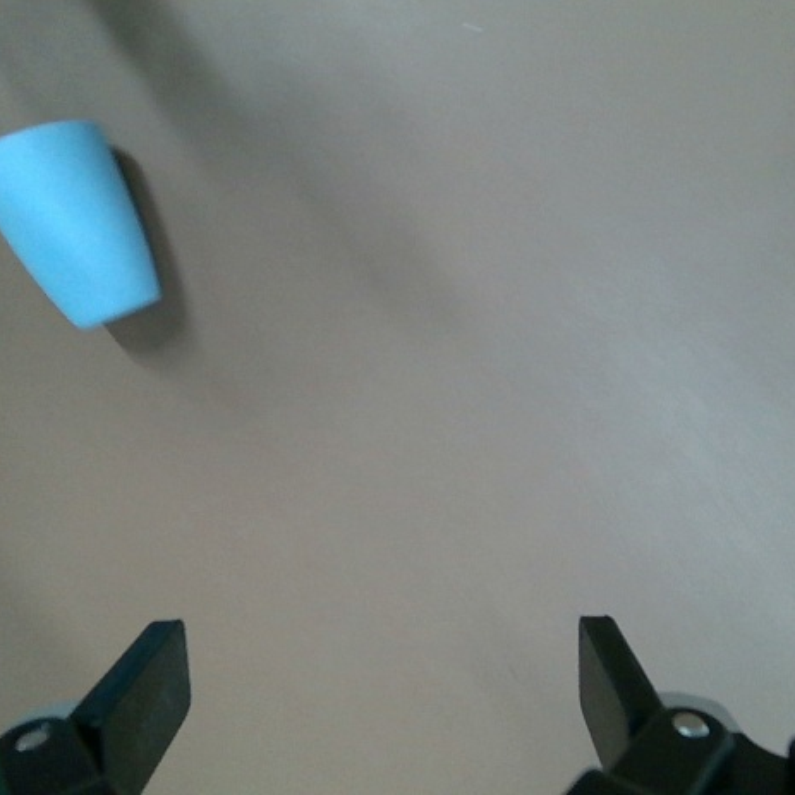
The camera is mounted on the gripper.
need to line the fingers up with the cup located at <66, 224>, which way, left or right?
That's left.
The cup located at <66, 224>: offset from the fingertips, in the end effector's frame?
Go 19.7 cm left, 12.7 cm up and 23.7 cm forward.
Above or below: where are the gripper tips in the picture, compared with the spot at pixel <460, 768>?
The gripper tips appear above the spot at pixel <460, 768> in the picture.
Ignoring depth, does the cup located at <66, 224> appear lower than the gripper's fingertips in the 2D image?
No.
